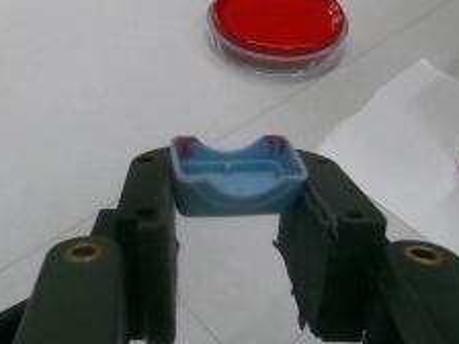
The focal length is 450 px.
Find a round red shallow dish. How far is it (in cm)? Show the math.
Location: (281, 19)
Edge pixels: (212, 20), (345, 20)
Size in pixels = 345 − 212 = 133 px
Actual size ≈ 7.5 cm
Depth = focal length × actual size ÷ size in pixels = 450 × 7.5 ÷ 133 = 25.4 cm
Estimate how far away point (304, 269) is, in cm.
9.8
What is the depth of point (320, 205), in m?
0.090
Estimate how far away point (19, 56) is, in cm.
24.7
